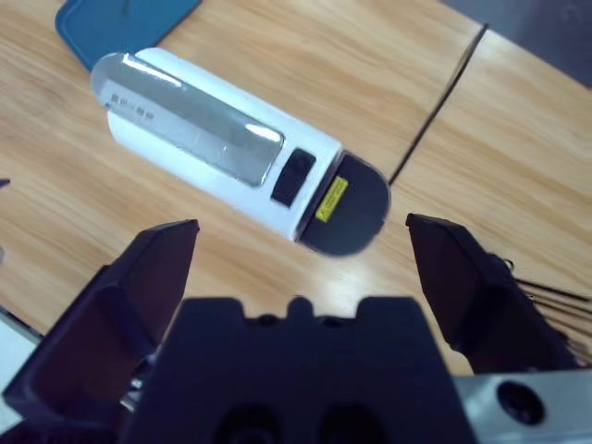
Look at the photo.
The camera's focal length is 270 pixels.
Question: Report the depth value at the point at <26, 353>. Use cm.
Answer: 47.3

Question: I want to know how far the point at <4, 194> is from the camera. Use cm.
Answer: 46.6

Question: Any idea how far the point at <4, 194> is from the point at <26, 353> in cm?
Answer: 28.6

Question: Depth reading at the point at <543, 312> in cm?
Answer: 42.7

Question: Distance of the point at <8, 292> from the lens in cm?
Answer: 47.3

Question: what is distance of the point at <534, 104> to the camera
Use cm.
Answer: 41.2

Question: What is the distance between the camera and the point at <570, 288> in cm?
Answer: 42.3

Question: From the camera, how far is the point at <18, 63> in cm?
Answer: 45.2

